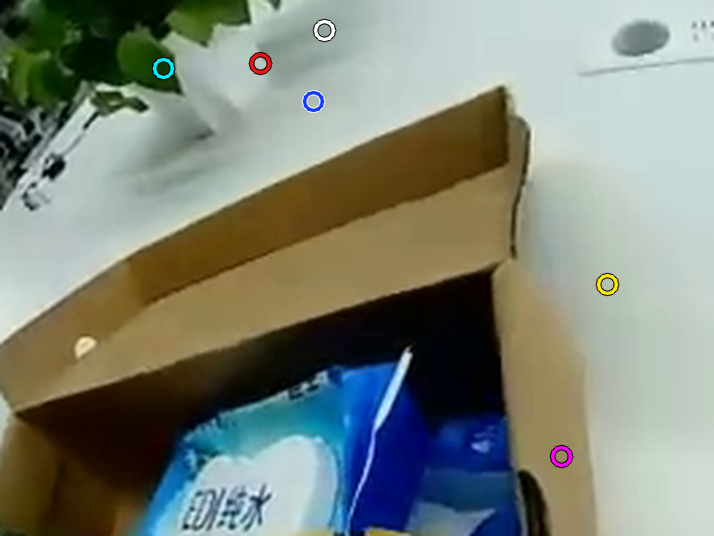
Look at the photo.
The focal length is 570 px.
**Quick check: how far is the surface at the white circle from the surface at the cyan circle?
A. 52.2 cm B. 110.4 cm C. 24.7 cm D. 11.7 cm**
C.

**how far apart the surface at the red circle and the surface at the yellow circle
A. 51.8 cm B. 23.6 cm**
A.

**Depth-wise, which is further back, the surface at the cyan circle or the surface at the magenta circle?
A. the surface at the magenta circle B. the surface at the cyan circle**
B.

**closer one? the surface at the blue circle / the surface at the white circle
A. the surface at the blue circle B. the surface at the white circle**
A.

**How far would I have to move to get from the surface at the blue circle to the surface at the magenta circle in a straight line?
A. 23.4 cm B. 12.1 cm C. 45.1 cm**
C.

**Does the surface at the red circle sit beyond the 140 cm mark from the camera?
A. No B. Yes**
A.

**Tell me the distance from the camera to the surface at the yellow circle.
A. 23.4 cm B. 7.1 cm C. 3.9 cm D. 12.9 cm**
A.

